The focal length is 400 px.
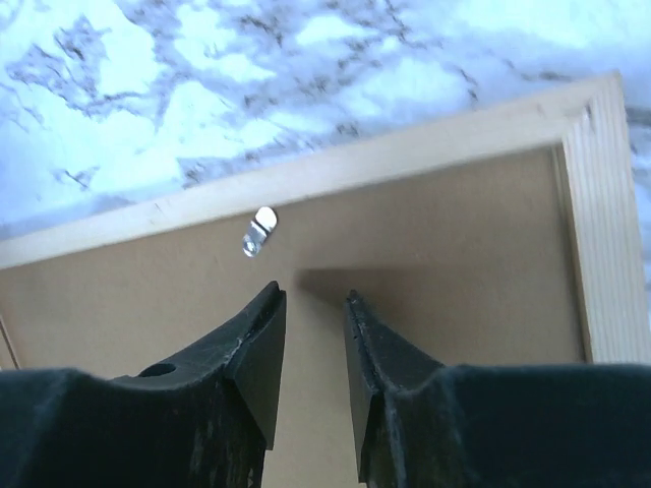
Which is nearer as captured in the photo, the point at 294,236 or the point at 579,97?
the point at 579,97

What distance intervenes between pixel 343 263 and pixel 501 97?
0.257 feet

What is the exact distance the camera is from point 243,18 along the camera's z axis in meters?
0.153

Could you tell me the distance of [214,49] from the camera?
0.526ft

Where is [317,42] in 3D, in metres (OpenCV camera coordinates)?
(-0.004, -0.075, 0.144)

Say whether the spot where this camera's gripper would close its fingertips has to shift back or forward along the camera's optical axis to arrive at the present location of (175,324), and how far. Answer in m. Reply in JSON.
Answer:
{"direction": "forward", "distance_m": 0.042}

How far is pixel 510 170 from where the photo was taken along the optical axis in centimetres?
12.2

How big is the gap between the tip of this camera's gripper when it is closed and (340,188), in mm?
43

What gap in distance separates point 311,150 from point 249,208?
33 mm

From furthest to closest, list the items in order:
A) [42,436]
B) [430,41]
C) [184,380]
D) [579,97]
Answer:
1. [430,41]
2. [579,97]
3. [184,380]
4. [42,436]

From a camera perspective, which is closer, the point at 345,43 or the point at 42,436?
the point at 42,436

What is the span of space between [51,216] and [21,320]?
0.070 metres

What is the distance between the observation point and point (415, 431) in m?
0.049

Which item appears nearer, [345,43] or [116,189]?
[345,43]

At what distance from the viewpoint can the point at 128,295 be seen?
0.198 metres

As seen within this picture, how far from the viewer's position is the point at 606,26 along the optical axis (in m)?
0.113

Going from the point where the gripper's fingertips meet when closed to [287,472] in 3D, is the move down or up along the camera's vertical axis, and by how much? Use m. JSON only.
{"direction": "down", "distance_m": 0.088}

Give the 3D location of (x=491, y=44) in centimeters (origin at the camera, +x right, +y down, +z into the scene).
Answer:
(5.2, -6.4, 12.5)

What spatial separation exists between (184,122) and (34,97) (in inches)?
3.85

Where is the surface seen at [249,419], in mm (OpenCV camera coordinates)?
(-19, 41, 94)

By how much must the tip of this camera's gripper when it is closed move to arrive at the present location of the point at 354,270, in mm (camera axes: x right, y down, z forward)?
(16, -10, 2)

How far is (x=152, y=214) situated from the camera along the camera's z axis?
16.7 cm

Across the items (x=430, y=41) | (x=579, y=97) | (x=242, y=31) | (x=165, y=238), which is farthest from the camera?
(x=165, y=238)

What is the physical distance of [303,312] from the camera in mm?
164

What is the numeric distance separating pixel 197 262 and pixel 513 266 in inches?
5.05

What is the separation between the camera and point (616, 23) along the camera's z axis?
112mm

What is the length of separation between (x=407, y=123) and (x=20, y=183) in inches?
8.65
